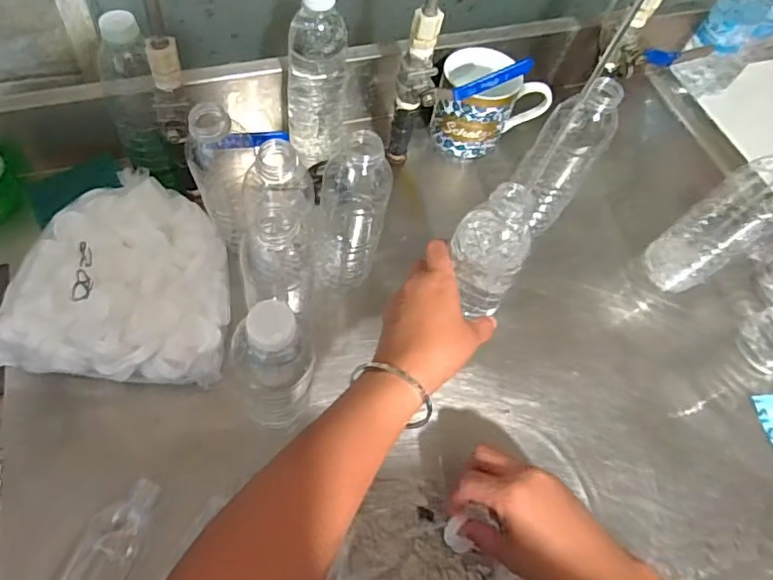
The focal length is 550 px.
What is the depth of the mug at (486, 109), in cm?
66.0
